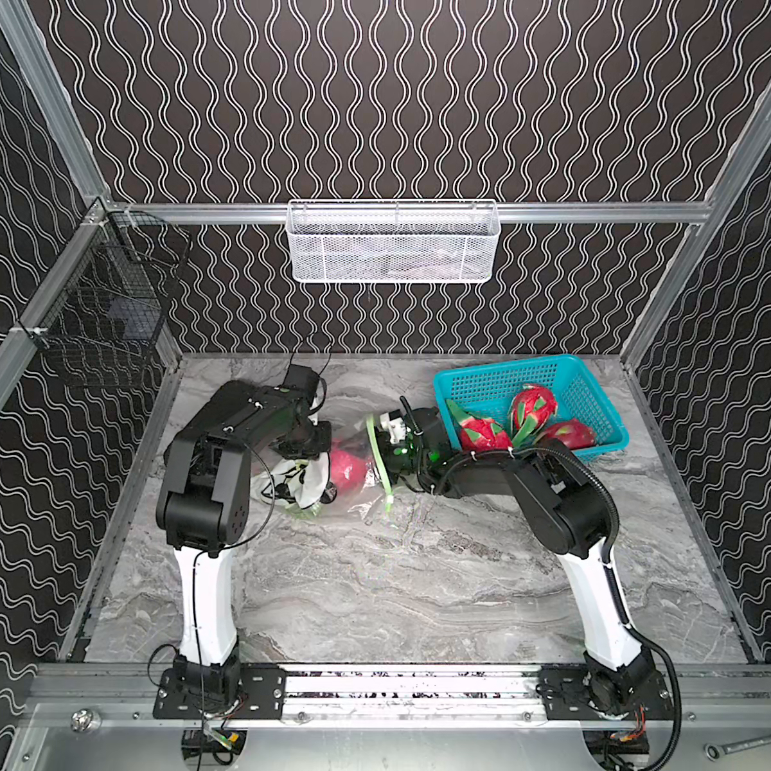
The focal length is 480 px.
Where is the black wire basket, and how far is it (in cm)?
(112, 306), 92.7 cm
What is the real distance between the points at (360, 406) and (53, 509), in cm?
62.8
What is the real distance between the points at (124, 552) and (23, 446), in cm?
27.9
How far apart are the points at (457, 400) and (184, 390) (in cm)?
65.5
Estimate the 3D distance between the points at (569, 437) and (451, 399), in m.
0.26
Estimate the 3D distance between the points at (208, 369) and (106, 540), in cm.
45.4
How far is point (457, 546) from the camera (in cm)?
92.1
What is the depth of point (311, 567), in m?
0.90
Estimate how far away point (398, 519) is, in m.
0.95
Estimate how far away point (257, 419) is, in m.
0.67
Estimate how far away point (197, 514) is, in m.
0.56
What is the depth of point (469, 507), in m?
0.97
